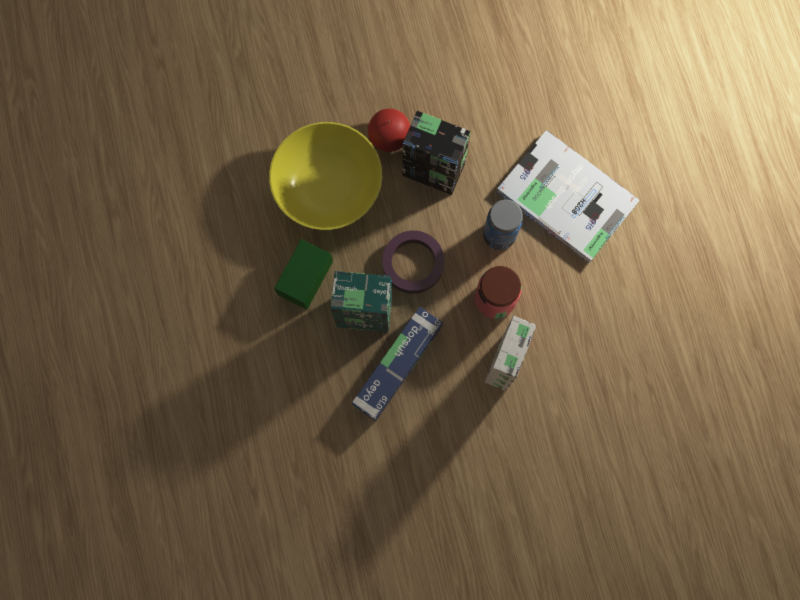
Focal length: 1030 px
please estimate depth for the box near (510,353)
Reply in plain English.
1.63 m, roughly.
From where this photo was taken, how far away is the book near (568,196)? Reply in plain English.
Its depth is about 1.83 m.
distance camera the surface at (600,245)
Reply in plain English.
About 1.81 m from the camera.
